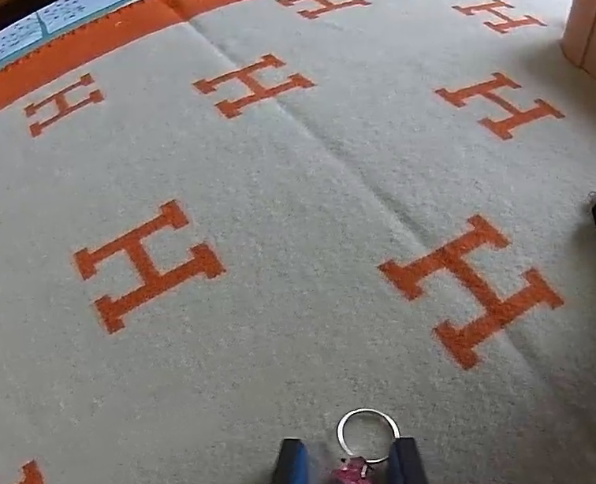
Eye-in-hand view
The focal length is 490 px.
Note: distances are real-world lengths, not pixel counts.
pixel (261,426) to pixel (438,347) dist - 57 mm
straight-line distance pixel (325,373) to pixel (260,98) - 140 mm
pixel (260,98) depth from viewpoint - 224 mm
